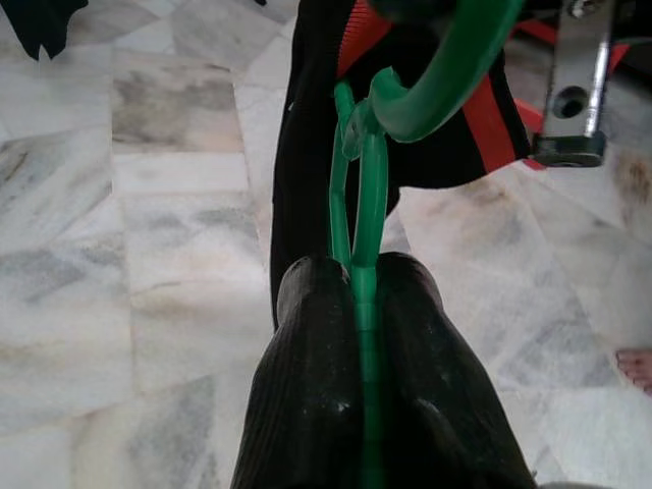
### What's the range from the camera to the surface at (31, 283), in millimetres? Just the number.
821

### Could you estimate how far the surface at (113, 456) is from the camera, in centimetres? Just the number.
70.4

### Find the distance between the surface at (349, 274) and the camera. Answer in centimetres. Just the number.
8.5

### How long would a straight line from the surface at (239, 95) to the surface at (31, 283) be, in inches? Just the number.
25.3

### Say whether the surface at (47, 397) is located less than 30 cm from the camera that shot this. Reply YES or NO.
NO

